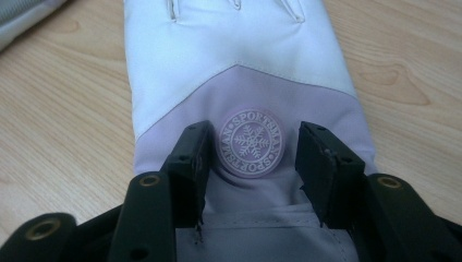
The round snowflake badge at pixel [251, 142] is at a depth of 3.9 in.
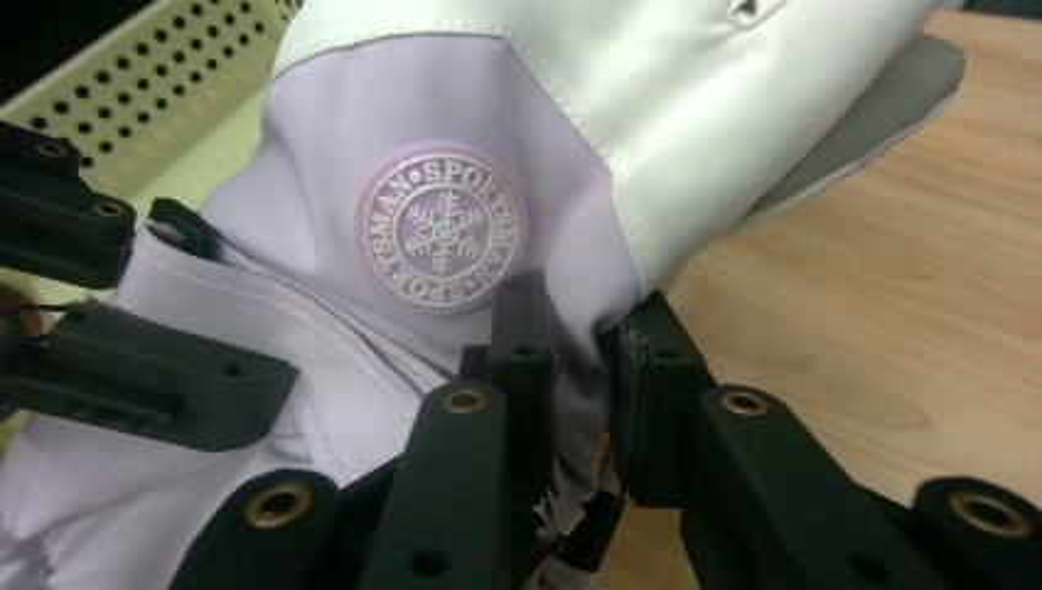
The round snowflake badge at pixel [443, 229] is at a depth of 3.6 in.
